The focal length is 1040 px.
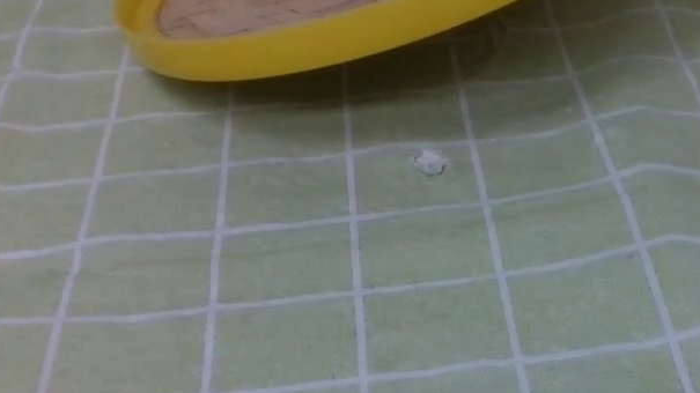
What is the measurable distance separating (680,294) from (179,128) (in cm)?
20.7

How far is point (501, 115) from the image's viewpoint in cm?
41.1

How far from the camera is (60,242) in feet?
1.235

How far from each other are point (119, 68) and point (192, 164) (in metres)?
0.082

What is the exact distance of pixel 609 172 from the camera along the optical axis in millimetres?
372

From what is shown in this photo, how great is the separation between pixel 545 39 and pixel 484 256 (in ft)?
0.465

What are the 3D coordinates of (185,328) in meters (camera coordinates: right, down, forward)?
(-0.051, 0.042, 0.336)

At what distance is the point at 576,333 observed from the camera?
1.031ft

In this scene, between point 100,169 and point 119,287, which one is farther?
point 100,169

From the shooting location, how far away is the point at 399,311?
1.086ft

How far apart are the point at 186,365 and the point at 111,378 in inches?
0.87

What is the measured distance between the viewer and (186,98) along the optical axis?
0.442 metres

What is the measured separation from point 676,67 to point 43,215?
9.95 inches

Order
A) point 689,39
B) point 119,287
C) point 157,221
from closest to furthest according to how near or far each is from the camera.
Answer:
point 119,287
point 157,221
point 689,39

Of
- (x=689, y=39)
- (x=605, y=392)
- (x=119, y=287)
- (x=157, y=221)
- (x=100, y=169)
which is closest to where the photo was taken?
(x=605, y=392)

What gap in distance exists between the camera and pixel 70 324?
0.343 meters

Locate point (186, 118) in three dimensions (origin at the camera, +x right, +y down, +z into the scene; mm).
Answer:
(-64, -31, 430)

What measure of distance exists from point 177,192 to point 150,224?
0.019m

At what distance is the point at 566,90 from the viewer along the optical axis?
0.419 metres

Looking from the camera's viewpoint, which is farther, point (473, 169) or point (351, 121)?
point (351, 121)

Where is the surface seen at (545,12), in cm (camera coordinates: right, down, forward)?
(8.8, -8.3, 47.0)

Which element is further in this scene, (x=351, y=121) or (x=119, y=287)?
(x=351, y=121)

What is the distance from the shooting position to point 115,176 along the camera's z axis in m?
0.404
